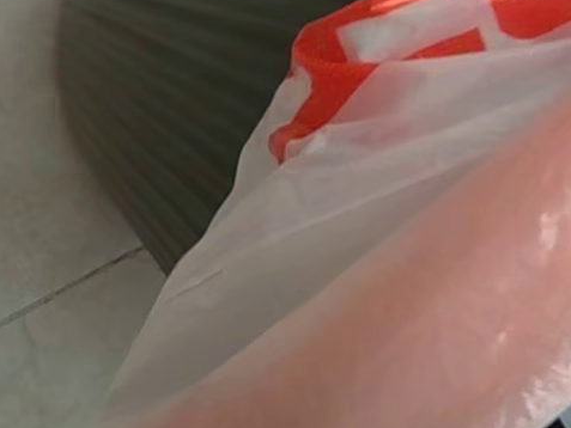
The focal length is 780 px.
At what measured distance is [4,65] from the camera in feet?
1.173

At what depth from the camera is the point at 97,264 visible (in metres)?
0.387

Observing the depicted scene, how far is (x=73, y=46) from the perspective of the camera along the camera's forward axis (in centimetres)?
34.8

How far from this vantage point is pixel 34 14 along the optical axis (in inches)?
14.28

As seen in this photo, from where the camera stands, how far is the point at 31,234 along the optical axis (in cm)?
36.8

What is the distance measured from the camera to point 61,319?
0.378 meters

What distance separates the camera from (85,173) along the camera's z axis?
1.252 ft
